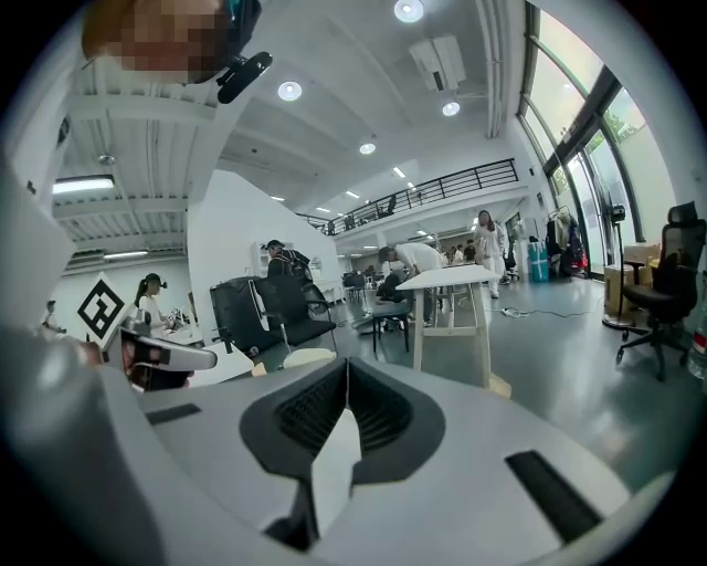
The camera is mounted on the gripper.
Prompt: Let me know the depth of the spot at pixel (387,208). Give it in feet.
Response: 20.4 ft

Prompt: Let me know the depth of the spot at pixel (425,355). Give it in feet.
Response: 4.6 ft

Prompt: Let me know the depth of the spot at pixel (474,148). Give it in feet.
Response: 12.4 ft

